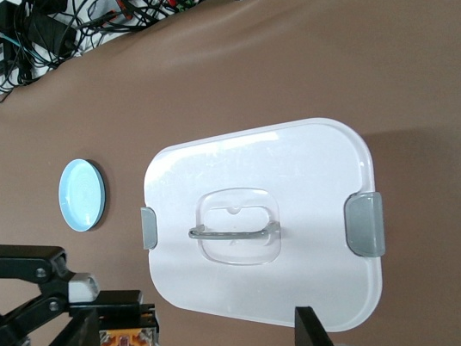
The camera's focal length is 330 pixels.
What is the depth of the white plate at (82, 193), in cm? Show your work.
Real size ≈ 18.3 cm
Edges: (81, 159), (81, 231)
Size in the image = 231 − 159 = 72 px
Depth = focal length × real size / size in the image = 330 × 18.3 / 72 = 83.9 cm
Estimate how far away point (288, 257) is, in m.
0.384
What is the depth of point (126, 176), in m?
0.767
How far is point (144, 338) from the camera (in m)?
0.170
